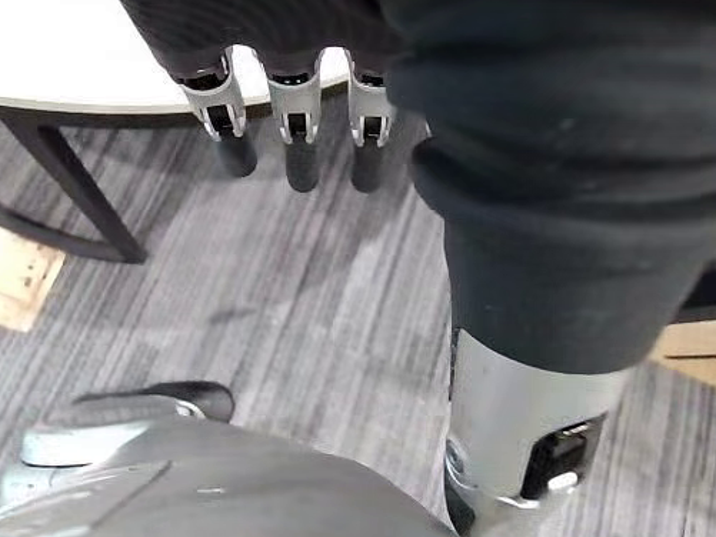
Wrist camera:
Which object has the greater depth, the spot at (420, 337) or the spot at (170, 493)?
spot at (420, 337)
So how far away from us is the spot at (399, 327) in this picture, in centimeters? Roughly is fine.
58
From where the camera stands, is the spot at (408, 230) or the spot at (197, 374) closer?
spot at (197, 374)
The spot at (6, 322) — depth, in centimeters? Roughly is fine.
50
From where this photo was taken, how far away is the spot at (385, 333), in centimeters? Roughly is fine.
58
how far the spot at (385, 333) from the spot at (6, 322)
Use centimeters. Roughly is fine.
46
